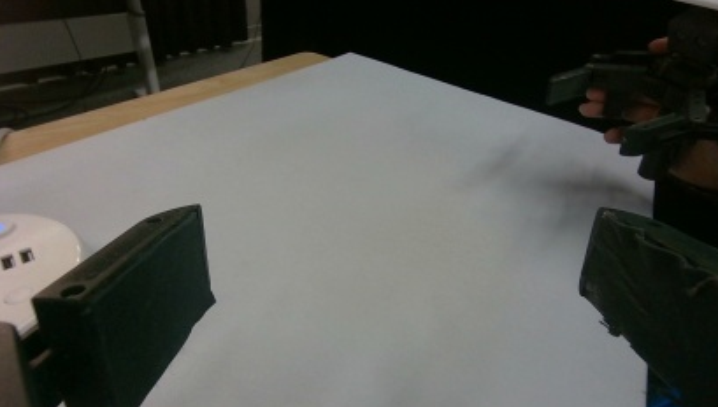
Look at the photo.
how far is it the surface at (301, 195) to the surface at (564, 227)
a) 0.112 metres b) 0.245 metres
b
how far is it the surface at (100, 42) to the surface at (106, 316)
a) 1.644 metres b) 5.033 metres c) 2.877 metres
a
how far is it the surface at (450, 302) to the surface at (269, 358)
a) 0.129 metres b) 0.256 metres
a
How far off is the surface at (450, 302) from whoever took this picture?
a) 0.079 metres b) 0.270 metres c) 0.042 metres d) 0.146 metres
b
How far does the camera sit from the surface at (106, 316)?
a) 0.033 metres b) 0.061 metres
b
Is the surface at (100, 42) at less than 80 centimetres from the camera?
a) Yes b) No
b
